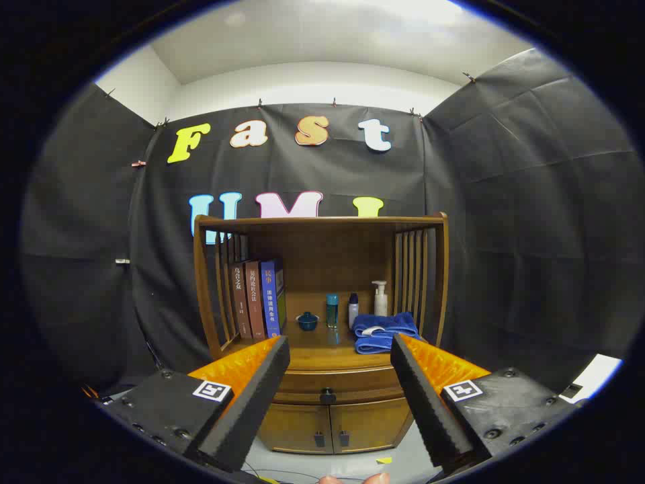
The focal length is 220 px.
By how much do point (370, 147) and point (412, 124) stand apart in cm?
46.2

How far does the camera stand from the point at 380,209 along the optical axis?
1.19 m

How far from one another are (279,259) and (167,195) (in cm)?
101.2

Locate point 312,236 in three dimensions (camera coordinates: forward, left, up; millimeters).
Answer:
(807, 39, 22)

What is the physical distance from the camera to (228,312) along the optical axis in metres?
0.59

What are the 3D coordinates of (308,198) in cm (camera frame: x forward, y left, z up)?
(116.7, 7.7, 26.8)

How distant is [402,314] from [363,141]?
1172mm

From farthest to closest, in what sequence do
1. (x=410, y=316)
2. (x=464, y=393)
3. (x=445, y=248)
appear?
(x=410, y=316)
(x=445, y=248)
(x=464, y=393)

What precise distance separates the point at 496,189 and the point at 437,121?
31.64 inches

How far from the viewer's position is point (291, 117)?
120.1cm

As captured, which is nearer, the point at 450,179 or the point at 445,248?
the point at 445,248

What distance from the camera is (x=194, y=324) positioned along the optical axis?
1.09 meters

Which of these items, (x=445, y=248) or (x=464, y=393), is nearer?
(x=464, y=393)

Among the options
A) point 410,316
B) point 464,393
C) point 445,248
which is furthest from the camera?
point 410,316

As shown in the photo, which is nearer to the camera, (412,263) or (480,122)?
(412,263)

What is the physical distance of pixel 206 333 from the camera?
42.2 centimetres

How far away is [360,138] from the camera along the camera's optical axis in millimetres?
1238

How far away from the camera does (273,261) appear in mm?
647

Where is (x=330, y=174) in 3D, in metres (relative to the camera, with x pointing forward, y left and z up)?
(1.197, -0.042, 0.440)

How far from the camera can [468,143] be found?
92.3 centimetres

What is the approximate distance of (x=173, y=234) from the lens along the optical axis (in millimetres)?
1092

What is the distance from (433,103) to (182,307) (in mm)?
2500

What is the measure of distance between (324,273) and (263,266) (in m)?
0.26
